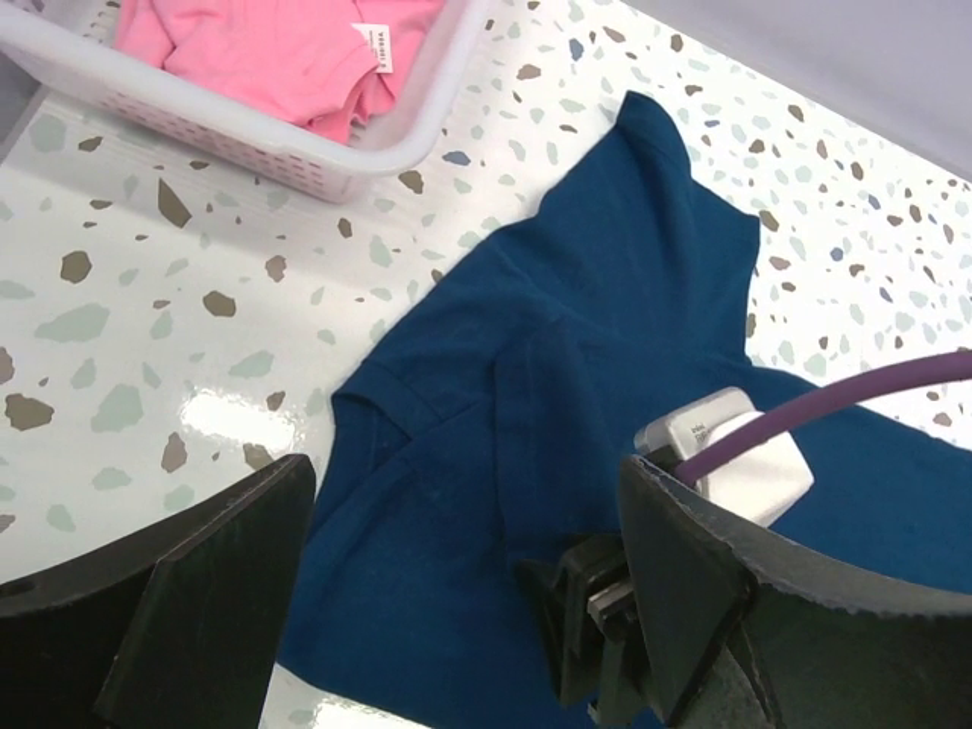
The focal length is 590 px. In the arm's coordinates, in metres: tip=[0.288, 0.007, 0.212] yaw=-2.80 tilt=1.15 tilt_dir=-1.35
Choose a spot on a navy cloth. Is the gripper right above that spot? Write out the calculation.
Navy cloth: at (491, 416)
Spot straight below the gripper: (379, 510)
Gap right in the picture ≈ 0.067 m
Gap up in the picture ≈ 0.059 m
Picture right, in the arm's axes = (cos(yaw), sin(yaw)) = (cos(-2.80), sin(-2.80)) = (-0.942, -0.335)
Picture up, in the arm's axes = (-sin(yaw), cos(yaw)) = (0.335, -0.942)
Move = gap right · picture right + gap up · picture up = 0.067 · (-0.942, -0.335) + 0.059 · (0.335, -0.942) = (-0.043, -0.078) m
Target = tip + move = (0.288, 0.007) + (-0.043, -0.078) = (0.245, -0.071) m
Length of the move = √((-0.043)² + (-0.078)²) = 0.089 m
Lined up (within 0.02 m)? 0.089 ≥ 0.02, so no
